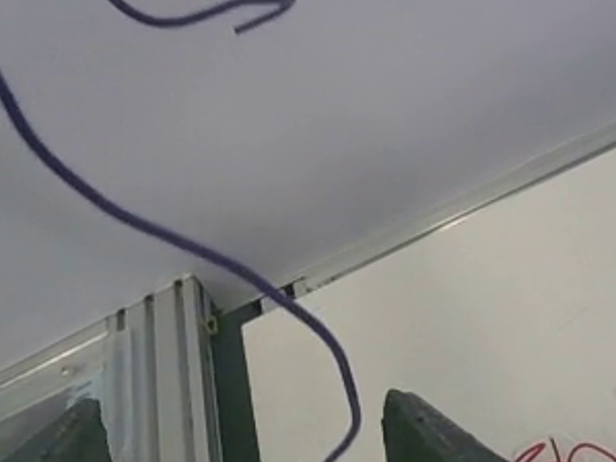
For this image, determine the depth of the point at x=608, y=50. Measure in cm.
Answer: Its depth is about 59.6 cm.
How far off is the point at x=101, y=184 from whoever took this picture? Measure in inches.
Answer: The point at x=101, y=184 sits about 23.6 in away.
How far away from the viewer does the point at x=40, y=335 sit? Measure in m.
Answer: It's roughly 0.690 m from the lens.
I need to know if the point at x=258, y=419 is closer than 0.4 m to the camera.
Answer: No
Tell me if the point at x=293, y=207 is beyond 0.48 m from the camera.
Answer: Yes
